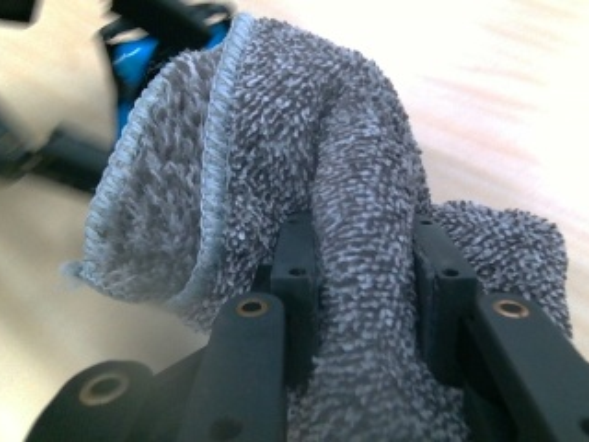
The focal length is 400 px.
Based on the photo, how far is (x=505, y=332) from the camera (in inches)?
2.30

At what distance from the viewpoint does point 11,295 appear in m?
0.171

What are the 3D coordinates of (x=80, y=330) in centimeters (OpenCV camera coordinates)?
(-8.3, 4.3, 16.1)

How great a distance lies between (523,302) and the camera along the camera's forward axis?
0.066m

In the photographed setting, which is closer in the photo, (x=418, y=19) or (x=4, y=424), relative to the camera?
(x=4, y=424)

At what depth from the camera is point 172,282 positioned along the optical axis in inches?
3.72

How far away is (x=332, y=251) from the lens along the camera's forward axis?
0.075 metres

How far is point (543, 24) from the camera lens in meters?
0.225

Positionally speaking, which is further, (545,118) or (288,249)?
(545,118)

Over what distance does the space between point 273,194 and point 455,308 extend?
43 millimetres

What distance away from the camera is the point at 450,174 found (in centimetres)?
18.1

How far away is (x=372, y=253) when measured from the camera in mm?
73

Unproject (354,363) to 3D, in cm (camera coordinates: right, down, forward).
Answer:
(1.0, 2.4, 6.5)

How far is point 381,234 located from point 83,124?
0.200 meters

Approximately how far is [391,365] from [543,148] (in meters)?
0.167

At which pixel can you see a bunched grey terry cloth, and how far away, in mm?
(300, 174), 86 mm

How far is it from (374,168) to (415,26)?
19.4 cm

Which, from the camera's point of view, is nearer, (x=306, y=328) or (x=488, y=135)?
(x=306, y=328)
